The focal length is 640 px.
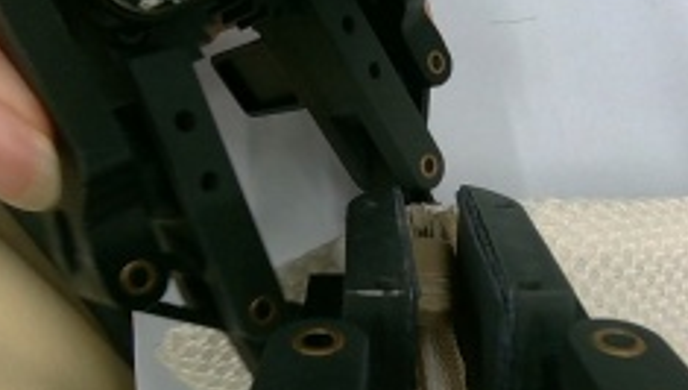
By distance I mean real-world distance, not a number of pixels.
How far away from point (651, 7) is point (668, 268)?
0.081 metres

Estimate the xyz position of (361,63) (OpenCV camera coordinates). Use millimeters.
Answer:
(4, -26, 126)

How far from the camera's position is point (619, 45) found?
0.593 feet

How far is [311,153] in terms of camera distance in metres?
0.181

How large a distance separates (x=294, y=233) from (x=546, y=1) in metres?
0.101

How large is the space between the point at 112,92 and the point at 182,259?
0.082 ft

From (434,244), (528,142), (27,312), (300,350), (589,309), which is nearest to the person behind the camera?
(300,350)

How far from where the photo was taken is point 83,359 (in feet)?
0.722

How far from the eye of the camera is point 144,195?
89 mm

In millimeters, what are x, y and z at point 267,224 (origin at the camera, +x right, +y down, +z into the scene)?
(-21, 8, 176)

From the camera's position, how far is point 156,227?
91 millimetres

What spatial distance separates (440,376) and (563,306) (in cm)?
3.3

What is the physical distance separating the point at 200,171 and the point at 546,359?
0.178 feet

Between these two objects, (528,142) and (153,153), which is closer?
(153,153)

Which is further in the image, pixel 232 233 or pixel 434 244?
pixel 434 244

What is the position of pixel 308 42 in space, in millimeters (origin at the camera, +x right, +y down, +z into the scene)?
(-7, -30, 126)

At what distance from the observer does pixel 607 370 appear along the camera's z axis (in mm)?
73

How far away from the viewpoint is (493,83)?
0.592ft

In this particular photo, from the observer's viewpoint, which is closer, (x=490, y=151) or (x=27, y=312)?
(x=490, y=151)

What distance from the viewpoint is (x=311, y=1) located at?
0.115 m

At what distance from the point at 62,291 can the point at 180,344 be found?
8.1 centimetres

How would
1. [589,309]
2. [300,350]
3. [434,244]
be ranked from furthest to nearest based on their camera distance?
[589,309] > [434,244] > [300,350]

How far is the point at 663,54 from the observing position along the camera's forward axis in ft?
0.588
